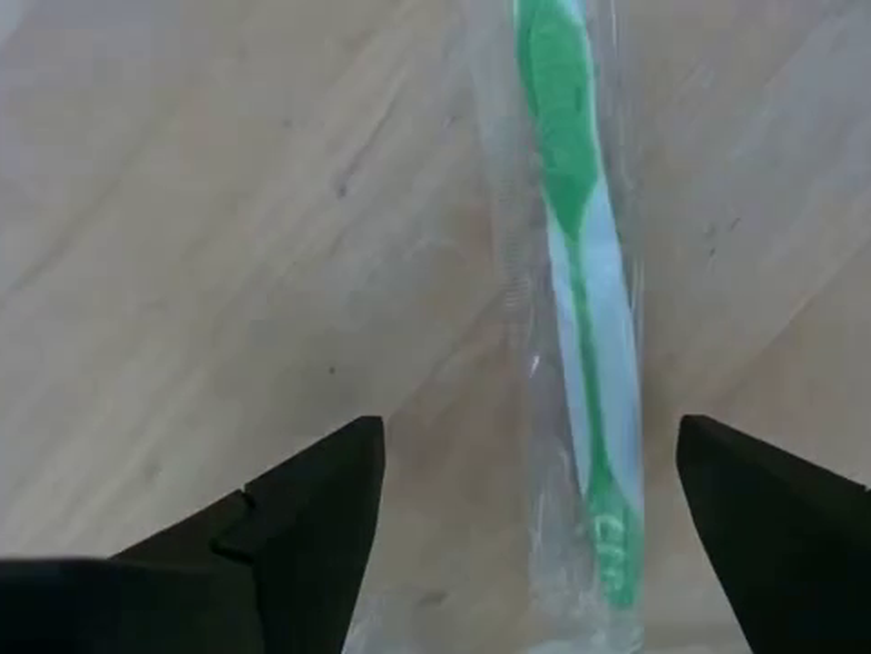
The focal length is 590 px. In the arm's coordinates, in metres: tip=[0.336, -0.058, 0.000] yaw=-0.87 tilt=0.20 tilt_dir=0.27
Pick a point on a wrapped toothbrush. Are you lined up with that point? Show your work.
Wrapped toothbrush: at (588, 366)
Spot straight below the gripper: (521, 420)
Error right in the image ≈ 0.013 m
Error up in the image ≈ 0.011 m
Image right, in the arm's axes = (cos(yaw), sin(yaw)) = (cos(-0.87), sin(-0.87)) = (0.645, -0.764)
Image up, in the arm's axes = (-sin(yaw), cos(yaw)) = (0.764, 0.645)
Move = error right × image right + error up × image up = 0.013 × (0.645, -0.764) + 0.011 × (0.764, 0.645) = (0.017, -0.003) m
New position = tip + move = (0.336, -0.058) + (0.017, -0.003) = (0.353, -0.061) m
Length of the move = √(0.017² + (-0.003)²) = 0.017 m
Lined up (within 0.02 m)? 0.017 < 0.02, so yes
